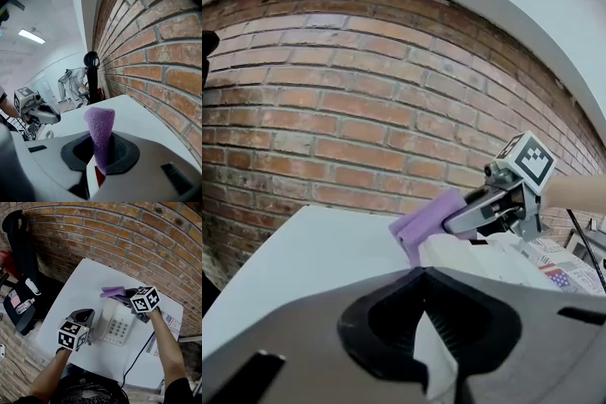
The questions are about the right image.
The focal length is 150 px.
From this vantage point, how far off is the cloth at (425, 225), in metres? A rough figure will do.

Around 0.22 metres

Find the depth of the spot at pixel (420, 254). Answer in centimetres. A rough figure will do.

Around 20 centimetres

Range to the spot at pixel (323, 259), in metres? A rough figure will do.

Around 0.23 metres

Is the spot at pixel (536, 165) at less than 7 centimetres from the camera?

No

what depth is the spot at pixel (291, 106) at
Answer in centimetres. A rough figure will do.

Around 30 centimetres

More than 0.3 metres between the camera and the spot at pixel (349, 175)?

Yes

